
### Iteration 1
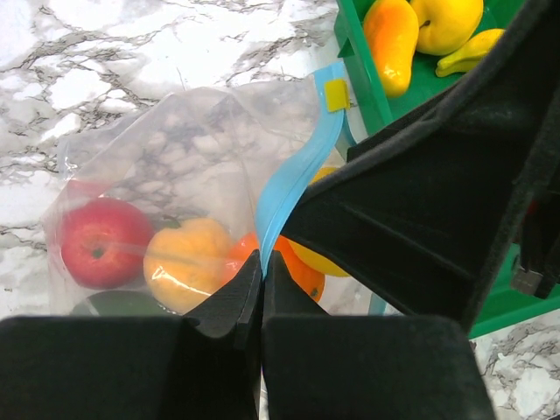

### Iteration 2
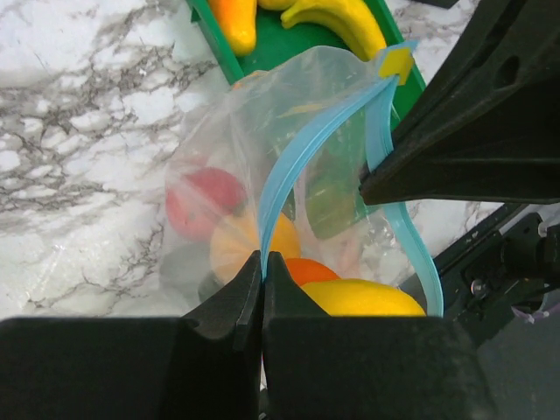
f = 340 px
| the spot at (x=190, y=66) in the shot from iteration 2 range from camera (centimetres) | 42.5 |
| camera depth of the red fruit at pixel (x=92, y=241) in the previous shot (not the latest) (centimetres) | 25.6 |
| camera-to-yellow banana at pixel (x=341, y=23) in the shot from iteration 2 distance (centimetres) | 45.0 |
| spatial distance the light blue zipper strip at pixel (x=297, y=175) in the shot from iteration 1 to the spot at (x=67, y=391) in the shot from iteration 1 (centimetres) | 11.6 |
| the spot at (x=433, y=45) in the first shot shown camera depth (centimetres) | 37.0 |
